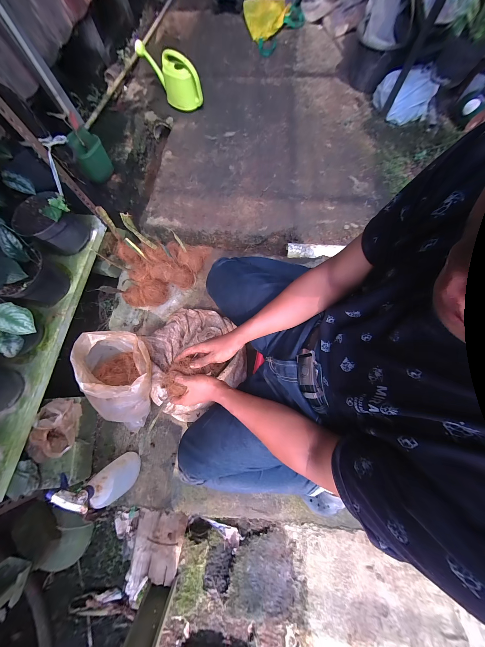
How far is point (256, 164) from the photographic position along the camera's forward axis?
1125 millimetres

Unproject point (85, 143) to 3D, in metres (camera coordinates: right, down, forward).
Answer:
(-0.761, -0.875, 0.991)

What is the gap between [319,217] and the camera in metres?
0.995

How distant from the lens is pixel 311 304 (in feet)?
1.426

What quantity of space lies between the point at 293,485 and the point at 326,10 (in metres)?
2.931

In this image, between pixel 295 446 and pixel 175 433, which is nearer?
pixel 295 446

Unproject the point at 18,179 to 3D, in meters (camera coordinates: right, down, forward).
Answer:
(-0.701, -0.451, 0.640)

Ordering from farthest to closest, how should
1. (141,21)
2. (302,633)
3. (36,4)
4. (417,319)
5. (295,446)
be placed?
(141,21)
(36,4)
(302,633)
(295,446)
(417,319)

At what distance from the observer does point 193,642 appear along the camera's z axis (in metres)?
0.614

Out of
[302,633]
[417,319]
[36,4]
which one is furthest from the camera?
[36,4]

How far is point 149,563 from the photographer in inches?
23.82

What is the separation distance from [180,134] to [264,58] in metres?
0.896

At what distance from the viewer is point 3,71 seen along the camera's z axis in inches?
32.03

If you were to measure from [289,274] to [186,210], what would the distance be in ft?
2.395

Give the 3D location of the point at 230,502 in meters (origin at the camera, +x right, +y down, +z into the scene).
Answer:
(-0.038, 0.585, 0.667)

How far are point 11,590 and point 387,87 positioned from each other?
99.56 inches

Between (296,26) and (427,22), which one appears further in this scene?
(296,26)

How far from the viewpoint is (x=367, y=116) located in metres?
1.186

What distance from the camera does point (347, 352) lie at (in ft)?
1.119

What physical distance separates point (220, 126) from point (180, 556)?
1.891 m

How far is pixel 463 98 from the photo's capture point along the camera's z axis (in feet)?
3.783

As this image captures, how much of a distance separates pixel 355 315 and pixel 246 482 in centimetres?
47.3

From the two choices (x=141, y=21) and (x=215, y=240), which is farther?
(x=141, y=21)
